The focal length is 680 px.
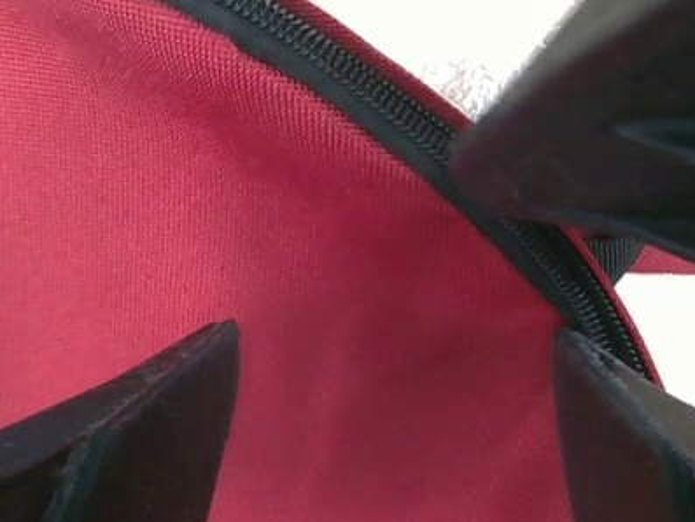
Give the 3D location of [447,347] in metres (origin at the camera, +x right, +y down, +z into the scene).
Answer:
(0.024, 0.021, 0.162)

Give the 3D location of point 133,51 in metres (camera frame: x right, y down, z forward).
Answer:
(-0.046, -0.045, 0.151)

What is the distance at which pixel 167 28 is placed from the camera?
0.469 feet

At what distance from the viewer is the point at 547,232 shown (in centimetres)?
13.3

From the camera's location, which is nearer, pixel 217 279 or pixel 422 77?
pixel 217 279

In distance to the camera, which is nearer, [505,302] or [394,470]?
[505,302]

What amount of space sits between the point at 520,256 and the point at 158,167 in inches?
3.42

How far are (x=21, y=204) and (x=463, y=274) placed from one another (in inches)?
4.36

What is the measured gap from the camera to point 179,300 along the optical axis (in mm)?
178

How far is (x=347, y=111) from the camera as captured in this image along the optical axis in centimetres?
13.7

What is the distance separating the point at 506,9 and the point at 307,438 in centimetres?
15.1

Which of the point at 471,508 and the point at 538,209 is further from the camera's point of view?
the point at 471,508

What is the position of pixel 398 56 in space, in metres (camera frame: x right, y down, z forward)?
(0.017, -0.067, 0.222)

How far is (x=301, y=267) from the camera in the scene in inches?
6.55

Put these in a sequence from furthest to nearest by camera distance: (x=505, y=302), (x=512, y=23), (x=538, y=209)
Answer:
(x=512, y=23), (x=505, y=302), (x=538, y=209)

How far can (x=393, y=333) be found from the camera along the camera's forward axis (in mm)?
166

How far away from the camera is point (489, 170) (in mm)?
96

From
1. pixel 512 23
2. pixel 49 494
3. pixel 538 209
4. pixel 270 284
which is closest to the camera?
pixel 49 494

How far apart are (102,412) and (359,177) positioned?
7.1 cm

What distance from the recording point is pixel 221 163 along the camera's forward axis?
0.526 feet

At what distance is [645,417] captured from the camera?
9.1 centimetres

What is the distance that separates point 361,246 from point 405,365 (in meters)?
0.03

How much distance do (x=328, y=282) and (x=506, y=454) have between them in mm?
60
